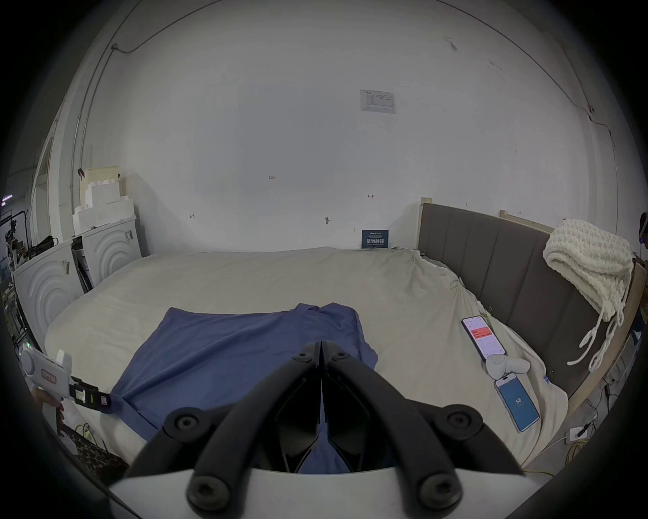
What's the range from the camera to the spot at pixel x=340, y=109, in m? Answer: 0.938 m
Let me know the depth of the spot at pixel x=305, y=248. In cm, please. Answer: 123.6 cm
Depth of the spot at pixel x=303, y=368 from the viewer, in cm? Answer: 7.6 cm
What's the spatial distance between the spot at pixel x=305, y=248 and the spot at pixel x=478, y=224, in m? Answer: 0.977 m
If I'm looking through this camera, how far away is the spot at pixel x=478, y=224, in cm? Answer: 54.7 cm
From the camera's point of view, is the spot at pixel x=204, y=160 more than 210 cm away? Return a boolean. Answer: false
